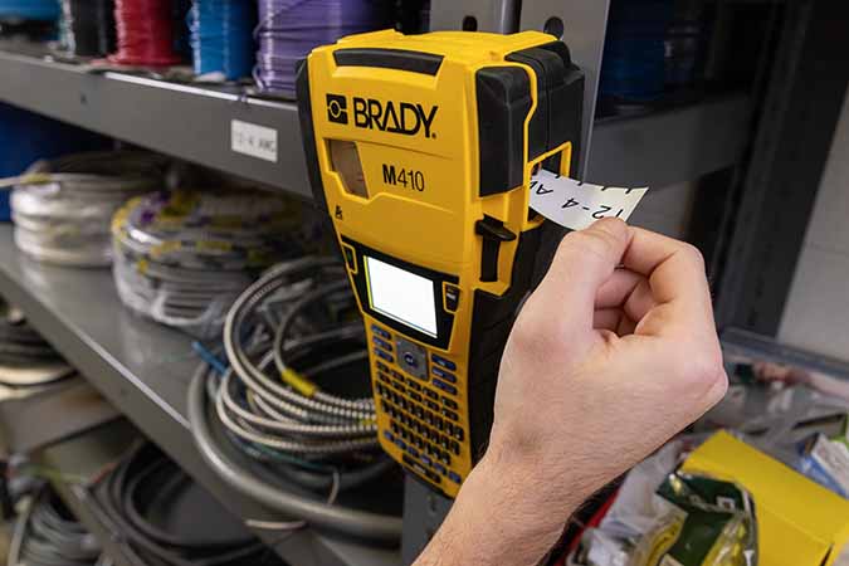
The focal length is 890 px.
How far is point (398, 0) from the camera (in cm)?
62.0
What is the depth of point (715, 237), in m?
0.817
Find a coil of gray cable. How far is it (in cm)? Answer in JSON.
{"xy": [296, 398], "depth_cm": 70.7}
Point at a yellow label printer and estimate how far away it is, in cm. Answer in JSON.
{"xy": [437, 215], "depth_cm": 43.3}
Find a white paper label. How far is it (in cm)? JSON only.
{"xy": [580, 200], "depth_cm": 43.0}
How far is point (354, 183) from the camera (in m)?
0.477
